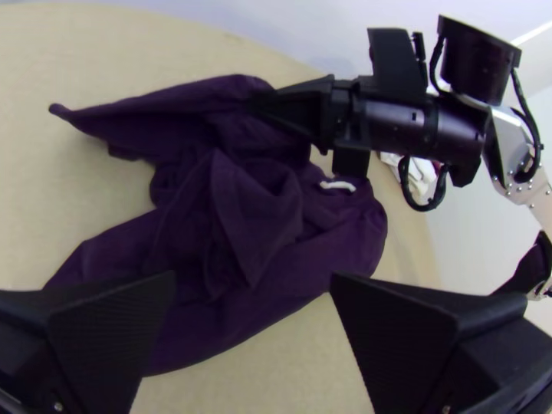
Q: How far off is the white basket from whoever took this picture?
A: I don't see any white basket in this image.
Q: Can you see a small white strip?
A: Yes
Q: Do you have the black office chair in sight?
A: No
